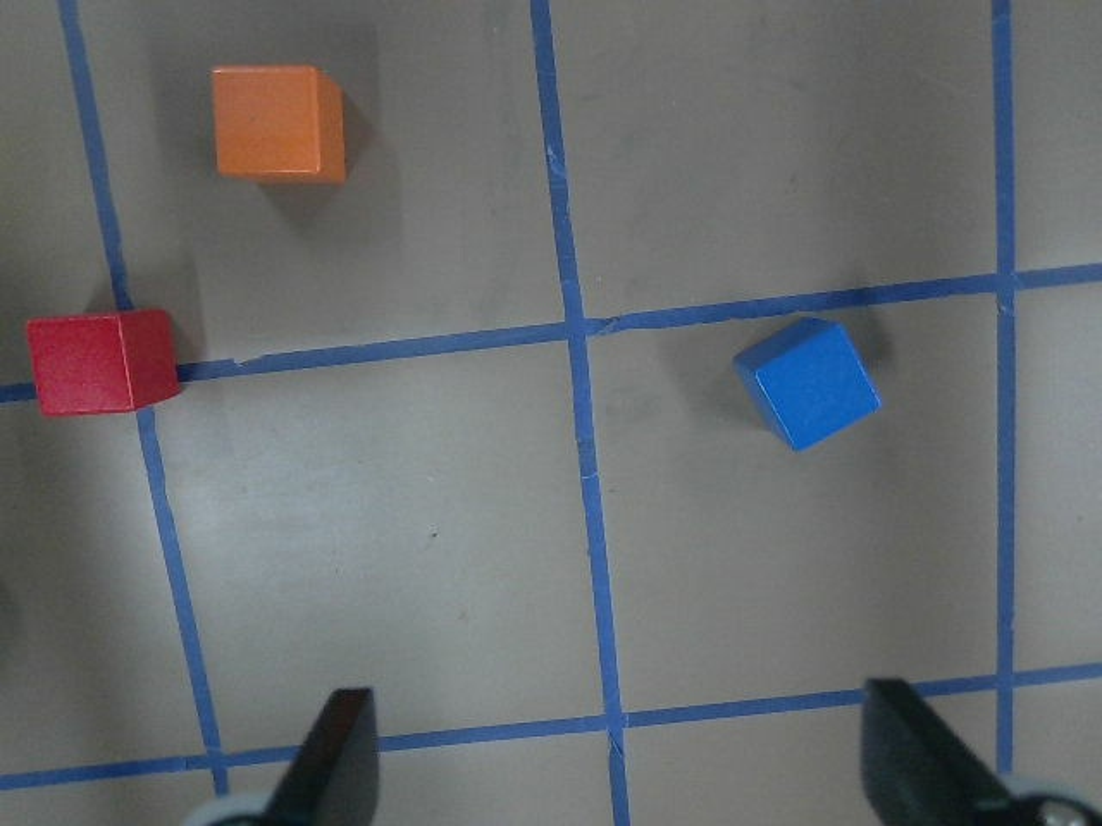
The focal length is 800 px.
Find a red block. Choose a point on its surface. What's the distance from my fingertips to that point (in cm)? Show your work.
Where the fingertips would meet: at (613, 701), depth ≈ 16.0 cm
Red block: at (109, 362), depth ≈ 39.5 cm
Ahead = object depth − fingertip depth = 39.5 − 16.0 = 23.5 cm
Right of the fingertips ≈ -23.2 cm
Down from the fingertips ≈ -8.3 cm
Total distance = √(ahead² + right² + down²) = √(23.5² + (-23.2)² + (-8.3)²) = 34.0 cm
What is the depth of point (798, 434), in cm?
40.1
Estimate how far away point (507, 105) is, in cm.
42.0
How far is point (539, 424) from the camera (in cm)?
45.2
